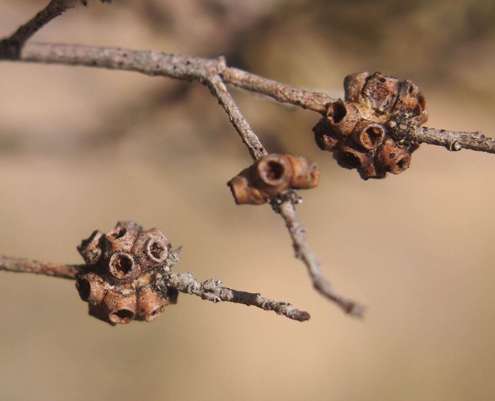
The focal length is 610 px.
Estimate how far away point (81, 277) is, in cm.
5.0
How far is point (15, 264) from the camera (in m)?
0.049
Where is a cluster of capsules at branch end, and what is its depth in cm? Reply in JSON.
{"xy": [372, 125], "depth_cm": 4.8}
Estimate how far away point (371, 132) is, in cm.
4.9
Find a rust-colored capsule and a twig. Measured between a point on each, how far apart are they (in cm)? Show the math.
Rust-colored capsule: pixel (272, 174), depth ~ 4.3 cm
Twig: pixel (284, 204), depth ~ 4.3 cm
Gap in the image plane ~ 0.2 cm
Depth gap = 4.3 - 4.3 = 0.0 cm
Total distance = sqrt(gap in the image plane**2 + depth gap**2) = sqrt(0.2**2 + 0.0**2) = 0.2 cm
